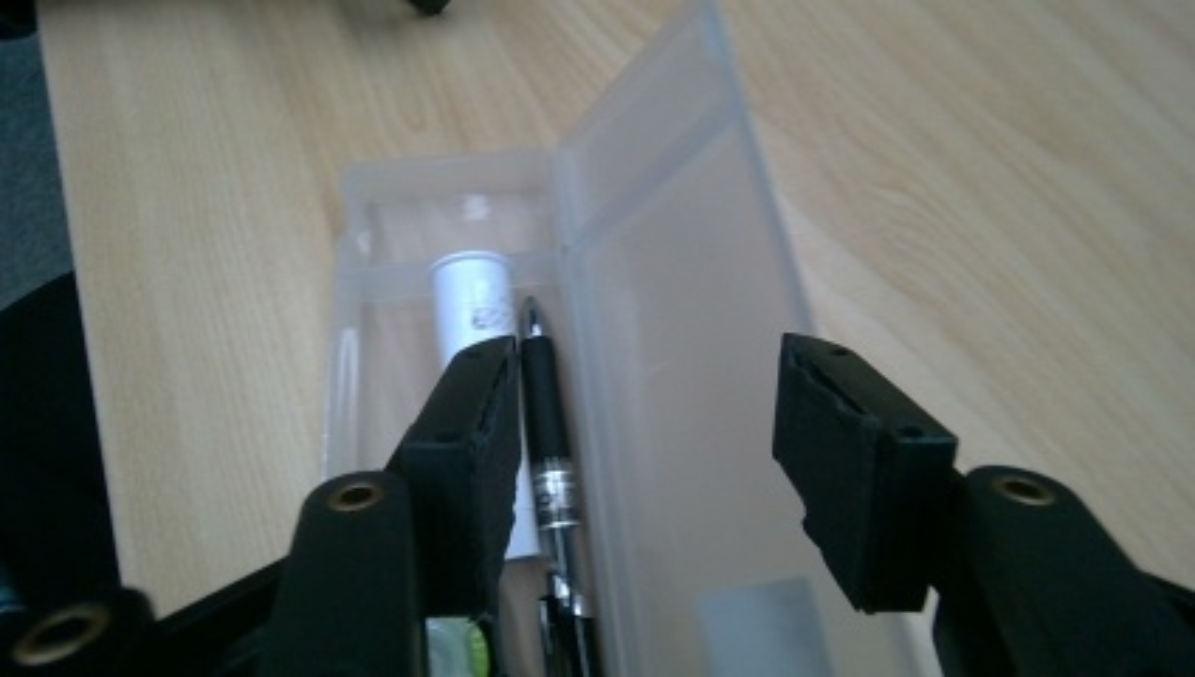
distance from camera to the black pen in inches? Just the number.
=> 6.2
